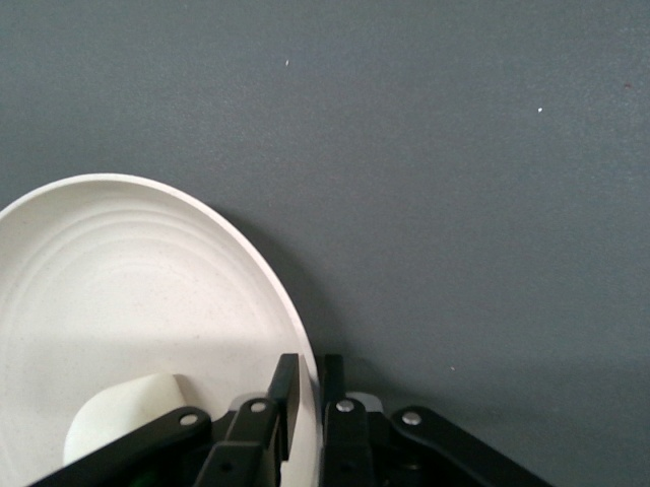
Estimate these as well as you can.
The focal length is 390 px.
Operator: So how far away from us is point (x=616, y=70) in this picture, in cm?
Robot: 14.9 cm
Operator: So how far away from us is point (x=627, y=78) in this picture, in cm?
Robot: 14.8 cm
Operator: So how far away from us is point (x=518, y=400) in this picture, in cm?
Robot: 15.6 cm
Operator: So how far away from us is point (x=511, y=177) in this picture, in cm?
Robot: 15.6 cm
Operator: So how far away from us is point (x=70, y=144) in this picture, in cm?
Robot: 19.8 cm
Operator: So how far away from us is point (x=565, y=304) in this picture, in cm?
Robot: 15.2 cm
